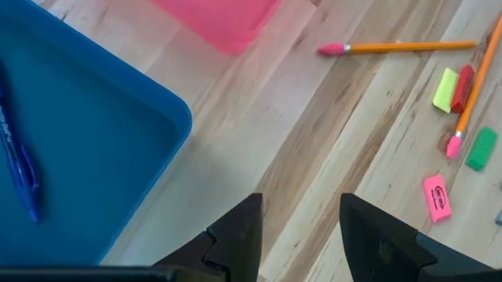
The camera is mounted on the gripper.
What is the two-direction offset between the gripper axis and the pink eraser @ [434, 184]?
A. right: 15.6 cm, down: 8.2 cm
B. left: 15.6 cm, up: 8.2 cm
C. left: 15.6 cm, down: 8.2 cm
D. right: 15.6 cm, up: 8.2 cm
A

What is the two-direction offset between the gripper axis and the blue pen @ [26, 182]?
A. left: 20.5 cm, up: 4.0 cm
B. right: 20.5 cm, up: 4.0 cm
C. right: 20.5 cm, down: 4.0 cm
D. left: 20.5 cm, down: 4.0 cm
D

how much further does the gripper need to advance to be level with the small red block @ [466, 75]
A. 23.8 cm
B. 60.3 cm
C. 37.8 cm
A

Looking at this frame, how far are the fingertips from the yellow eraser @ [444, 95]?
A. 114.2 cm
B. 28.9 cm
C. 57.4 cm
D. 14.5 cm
B

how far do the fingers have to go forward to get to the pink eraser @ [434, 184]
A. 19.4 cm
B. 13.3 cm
A

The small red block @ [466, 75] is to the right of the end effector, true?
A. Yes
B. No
A

